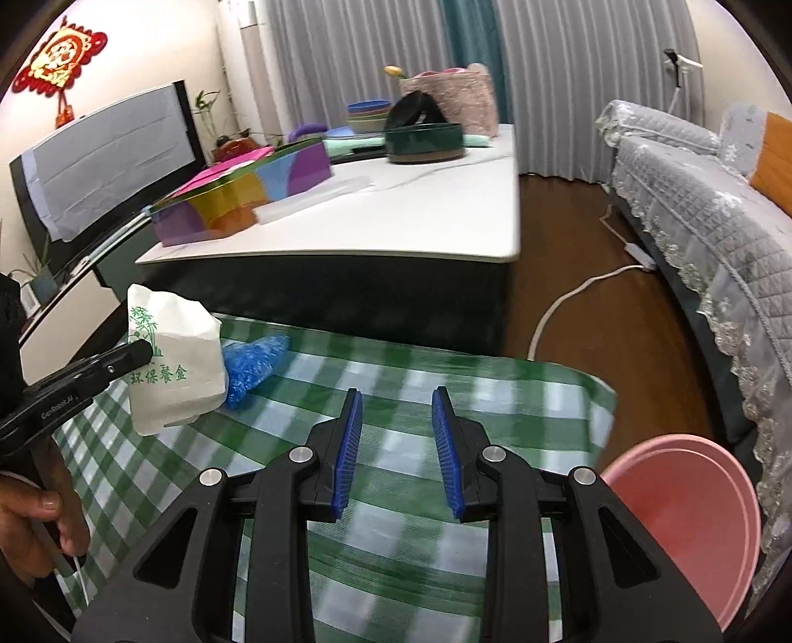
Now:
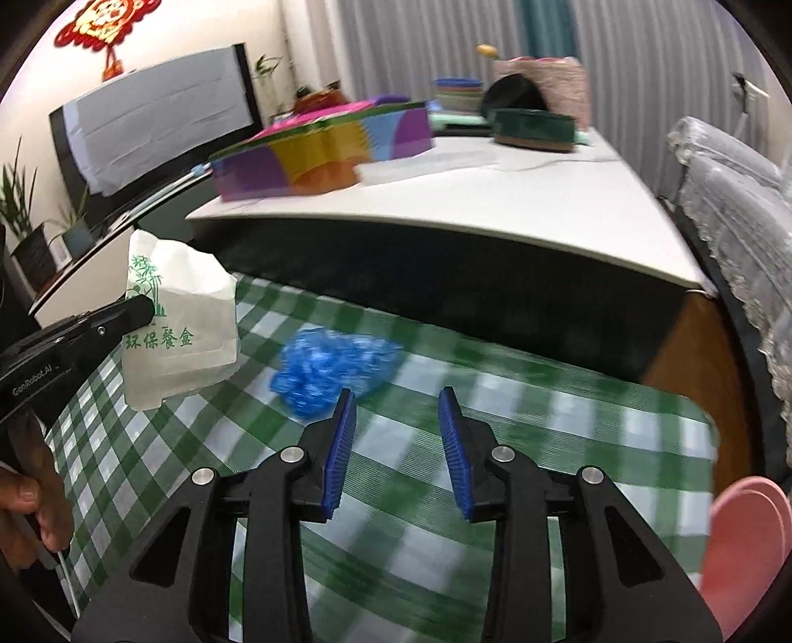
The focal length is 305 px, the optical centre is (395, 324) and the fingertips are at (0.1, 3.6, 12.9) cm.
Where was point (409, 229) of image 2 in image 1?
[297, 257]
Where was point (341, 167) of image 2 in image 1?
[241, 212]
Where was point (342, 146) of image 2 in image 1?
[240, 195]
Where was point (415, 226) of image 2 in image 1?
[301, 255]
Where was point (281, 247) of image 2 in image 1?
[212, 280]
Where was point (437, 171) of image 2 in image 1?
[320, 202]
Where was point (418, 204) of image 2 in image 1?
[303, 235]
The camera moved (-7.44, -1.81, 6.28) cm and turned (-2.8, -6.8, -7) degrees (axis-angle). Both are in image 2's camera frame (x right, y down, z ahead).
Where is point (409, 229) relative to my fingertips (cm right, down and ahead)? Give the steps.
In image 1: (297, 257)
Lens distortion: too large to triangulate
Depth by eye ≈ 20.1 cm
Right of the camera ≈ 0.9 cm
Down from the camera ≈ -6.5 cm
Offset = (right, down, depth) - fingertips = (0.9, -6.5, 20.1) - (0.1, 3.6, 12.9) = (0.8, -10.1, 7.2) cm
Is that point where the fingertips would close? no
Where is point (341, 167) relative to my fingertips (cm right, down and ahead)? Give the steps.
In image 1: (241, 212)
Lens distortion: too large to triangulate
Depth by eye ≈ 26.0 cm
Right of the camera ≈ -5.2 cm
Down from the camera ≈ -15.1 cm
Offset = (right, down, depth) - fingertips = (-5.2, -15.1, 26.0) - (0.1, 3.6, 12.9) = (-5.3, -18.7, 13.1) cm
Is that point where the fingertips would close? no
